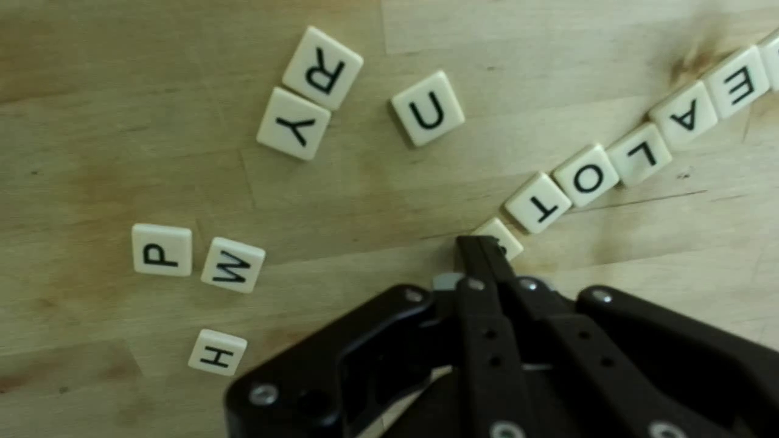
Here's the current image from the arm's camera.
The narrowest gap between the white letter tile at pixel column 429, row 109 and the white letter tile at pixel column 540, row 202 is 3.6 centimetres.
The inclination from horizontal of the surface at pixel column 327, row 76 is 1°.
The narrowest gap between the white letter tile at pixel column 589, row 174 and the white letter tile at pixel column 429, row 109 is 4.1 centimetres.
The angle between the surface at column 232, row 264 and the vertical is 89°.
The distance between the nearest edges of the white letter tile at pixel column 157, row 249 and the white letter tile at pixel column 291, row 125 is 4.2 centimetres.
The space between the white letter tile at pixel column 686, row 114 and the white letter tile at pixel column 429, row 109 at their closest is 6.6 centimetres.
